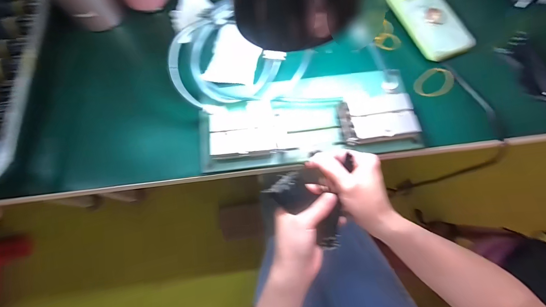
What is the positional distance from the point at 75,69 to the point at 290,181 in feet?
1.26

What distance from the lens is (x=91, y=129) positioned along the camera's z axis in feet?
1.45

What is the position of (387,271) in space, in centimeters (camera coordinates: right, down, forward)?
(21.3, 22.0, 47.3)

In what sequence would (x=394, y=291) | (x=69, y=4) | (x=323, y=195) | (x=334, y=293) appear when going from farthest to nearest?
(x=334, y=293) > (x=394, y=291) > (x=69, y=4) > (x=323, y=195)

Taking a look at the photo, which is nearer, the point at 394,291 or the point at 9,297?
the point at 394,291

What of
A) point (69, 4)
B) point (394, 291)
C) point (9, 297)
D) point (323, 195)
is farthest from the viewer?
point (9, 297)

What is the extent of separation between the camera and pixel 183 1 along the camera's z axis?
15.14 inches

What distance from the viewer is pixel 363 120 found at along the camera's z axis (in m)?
0.31

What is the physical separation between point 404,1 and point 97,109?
20.95 inches

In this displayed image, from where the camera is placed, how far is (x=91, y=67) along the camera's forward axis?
1.385ft

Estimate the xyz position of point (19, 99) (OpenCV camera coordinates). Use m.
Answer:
(-0.307, -0.065, 0.308)

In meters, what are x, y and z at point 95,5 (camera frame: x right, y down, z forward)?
(-0.264, -0.220, 0.379)

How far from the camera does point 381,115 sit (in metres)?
0.32

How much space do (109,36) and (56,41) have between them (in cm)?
7.4

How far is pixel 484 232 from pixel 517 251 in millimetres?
166

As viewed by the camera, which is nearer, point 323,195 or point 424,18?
point 323,195

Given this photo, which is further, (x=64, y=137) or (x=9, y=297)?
(x=9, y=297)

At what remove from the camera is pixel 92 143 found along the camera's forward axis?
445 millimetres

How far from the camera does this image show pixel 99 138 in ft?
1.51

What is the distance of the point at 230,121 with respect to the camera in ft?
1.06

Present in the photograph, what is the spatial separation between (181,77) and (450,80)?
0.37 metres

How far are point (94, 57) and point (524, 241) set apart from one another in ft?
2.94

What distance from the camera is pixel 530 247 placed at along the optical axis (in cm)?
52.5
